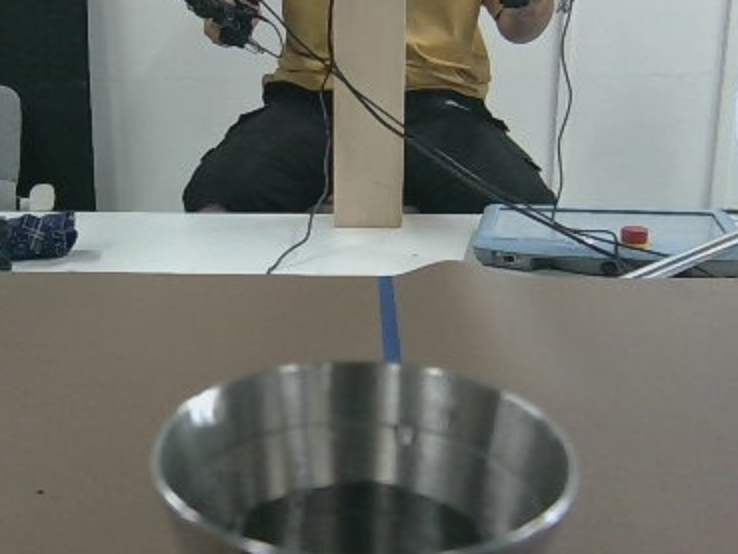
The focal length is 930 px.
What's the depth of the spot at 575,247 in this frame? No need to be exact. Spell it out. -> one hundred seven centimetres
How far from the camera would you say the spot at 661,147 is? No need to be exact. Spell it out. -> two hundred fifty-eight centimetres
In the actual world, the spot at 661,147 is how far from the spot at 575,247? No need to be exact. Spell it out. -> one hundred sixty-four centimetres
